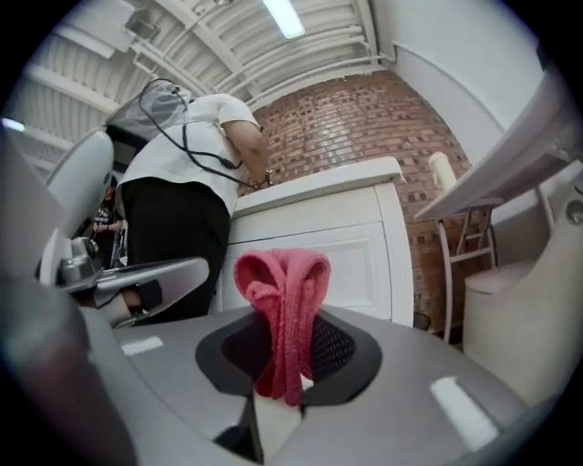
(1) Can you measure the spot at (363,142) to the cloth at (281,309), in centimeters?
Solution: about 113.8 centimeters
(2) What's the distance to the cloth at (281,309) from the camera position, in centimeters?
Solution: about 8.0 centimeters
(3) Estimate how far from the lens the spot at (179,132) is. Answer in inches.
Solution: about 9.0 inches
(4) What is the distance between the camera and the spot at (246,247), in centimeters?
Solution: about 43.4 centimeters
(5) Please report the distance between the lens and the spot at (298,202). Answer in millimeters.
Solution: about 386 millimeters
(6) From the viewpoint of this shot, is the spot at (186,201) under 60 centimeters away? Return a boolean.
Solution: true
